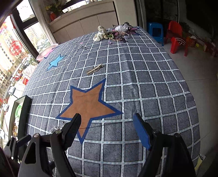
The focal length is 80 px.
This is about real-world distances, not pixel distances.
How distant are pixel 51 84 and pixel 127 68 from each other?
0.892ft

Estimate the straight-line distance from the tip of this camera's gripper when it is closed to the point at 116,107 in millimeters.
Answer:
44

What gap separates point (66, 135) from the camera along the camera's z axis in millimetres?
66

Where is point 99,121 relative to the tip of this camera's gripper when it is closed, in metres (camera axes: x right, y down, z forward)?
(-0.016, 0.021, 0.030)

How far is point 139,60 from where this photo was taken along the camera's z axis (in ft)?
0.75

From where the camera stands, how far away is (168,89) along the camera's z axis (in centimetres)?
16.0

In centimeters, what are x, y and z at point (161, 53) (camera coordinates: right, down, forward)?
(19.2, -14.0, 22.5)

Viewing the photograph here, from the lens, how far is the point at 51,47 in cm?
96.4

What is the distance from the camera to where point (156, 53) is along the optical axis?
0.23 m

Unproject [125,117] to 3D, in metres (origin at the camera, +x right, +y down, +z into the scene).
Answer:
(0.035, 0.047, 0.151)

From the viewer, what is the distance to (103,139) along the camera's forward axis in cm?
14.0

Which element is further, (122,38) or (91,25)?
(91,25)

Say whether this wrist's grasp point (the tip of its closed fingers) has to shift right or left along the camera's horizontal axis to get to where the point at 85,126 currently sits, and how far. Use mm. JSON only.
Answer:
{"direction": "left", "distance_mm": 45}

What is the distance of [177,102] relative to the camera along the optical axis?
136 millimetres

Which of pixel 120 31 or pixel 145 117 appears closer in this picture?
pixel 145 117

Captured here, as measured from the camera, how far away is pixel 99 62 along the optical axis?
0.26 m

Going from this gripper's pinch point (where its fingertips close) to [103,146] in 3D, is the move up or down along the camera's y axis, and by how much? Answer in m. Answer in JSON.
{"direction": "down", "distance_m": 0.063}

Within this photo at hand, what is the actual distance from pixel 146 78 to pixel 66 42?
0.61 meters

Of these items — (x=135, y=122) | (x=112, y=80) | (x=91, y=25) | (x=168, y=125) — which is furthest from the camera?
(x=91, y=25)

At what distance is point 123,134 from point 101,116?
5.8cm

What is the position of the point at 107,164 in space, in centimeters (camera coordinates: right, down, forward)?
(0.2, 13.1, 11.2)

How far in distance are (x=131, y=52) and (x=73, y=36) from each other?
1.39 metres

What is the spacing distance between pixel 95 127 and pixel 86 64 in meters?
0.20

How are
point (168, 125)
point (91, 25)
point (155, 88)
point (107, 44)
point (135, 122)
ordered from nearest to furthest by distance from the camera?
point (135, 122)
point (168, 125)
point (155, 88)
point (107, 44)
point (91, 25)

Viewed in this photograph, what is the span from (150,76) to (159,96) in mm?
58

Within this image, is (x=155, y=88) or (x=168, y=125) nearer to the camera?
(x=168, y=125)

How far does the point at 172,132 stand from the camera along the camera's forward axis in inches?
4.38
